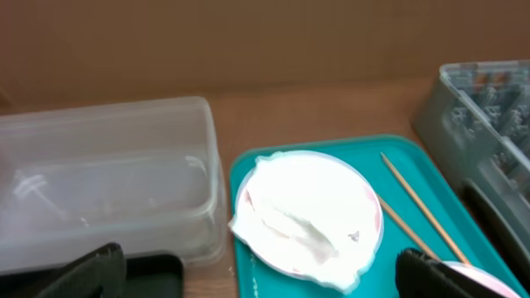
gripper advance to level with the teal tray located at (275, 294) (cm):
14.8
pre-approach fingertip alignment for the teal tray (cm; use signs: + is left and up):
-1.5, -20.5
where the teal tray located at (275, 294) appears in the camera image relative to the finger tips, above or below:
below
